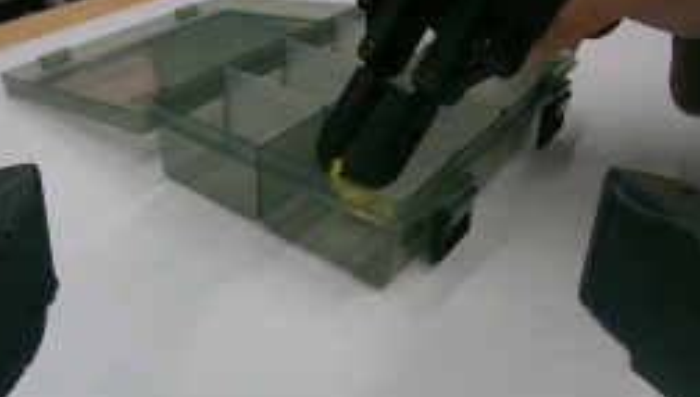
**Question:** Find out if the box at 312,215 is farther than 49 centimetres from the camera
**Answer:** No

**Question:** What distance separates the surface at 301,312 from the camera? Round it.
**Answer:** 22 centimetres

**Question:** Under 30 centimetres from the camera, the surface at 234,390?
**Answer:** Yes

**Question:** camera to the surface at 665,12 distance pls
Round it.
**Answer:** 25 centimetres

